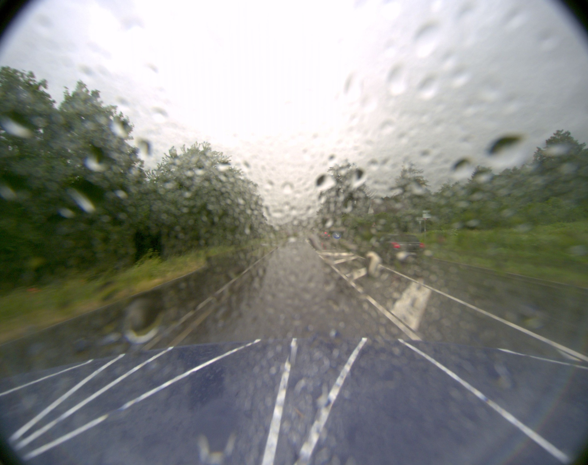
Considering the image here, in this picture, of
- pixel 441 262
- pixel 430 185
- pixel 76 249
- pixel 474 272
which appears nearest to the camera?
pixel 474 272

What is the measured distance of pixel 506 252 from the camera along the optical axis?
1220 cm

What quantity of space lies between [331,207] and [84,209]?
49.1m

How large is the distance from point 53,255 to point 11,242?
5.15 metres

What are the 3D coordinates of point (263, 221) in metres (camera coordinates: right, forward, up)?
(-9.42, 61.48, 4.02)

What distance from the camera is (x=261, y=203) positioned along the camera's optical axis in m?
56.4

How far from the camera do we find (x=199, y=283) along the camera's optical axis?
683 centimetres

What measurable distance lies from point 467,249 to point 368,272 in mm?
10868

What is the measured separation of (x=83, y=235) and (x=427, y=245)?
19259mm

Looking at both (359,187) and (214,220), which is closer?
(214,220)

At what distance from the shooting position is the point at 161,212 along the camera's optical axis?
1669 cm

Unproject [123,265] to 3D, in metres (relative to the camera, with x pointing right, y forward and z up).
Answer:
(-14.83, 17.81, -2.62)

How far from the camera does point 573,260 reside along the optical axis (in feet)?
29.0

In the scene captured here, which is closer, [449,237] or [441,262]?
[441,262]

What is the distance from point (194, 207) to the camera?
21172 mm

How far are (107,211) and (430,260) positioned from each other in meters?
18.1

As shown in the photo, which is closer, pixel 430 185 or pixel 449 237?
pixel 449 237

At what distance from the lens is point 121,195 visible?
40.9 feet

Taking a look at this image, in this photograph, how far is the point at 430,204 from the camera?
215ft

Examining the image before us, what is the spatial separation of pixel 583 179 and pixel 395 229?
141 feet

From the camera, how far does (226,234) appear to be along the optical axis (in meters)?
52.0

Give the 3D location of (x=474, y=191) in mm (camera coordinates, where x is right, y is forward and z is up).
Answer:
(60121, 69234, 14661)

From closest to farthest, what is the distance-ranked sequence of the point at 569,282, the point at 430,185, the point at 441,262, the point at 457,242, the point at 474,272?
the point at 569,282 → the point at 474,272 → the point at 441,262 → the point at 457,242 → the point at 430,185
